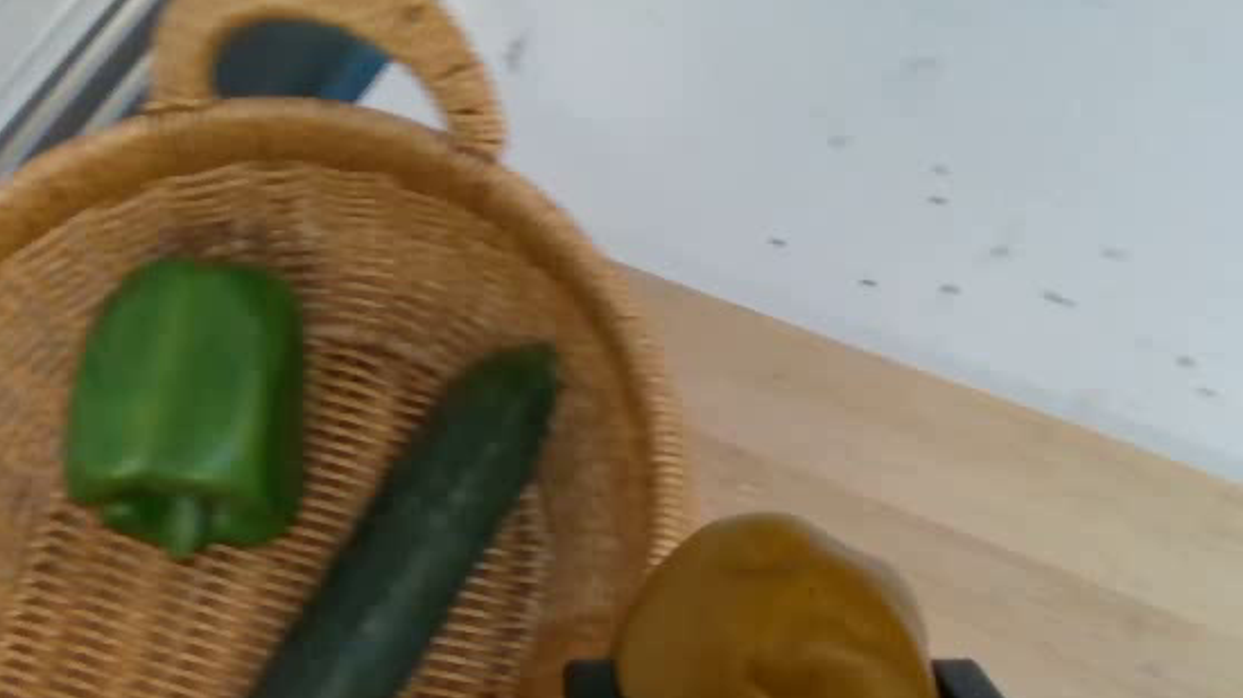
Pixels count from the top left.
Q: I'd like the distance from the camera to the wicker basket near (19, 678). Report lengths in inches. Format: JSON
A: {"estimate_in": 17.4}
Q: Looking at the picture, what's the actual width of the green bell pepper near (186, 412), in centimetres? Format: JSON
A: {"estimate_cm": 6.5}
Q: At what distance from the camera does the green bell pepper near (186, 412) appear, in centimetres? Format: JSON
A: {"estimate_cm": 38.8}
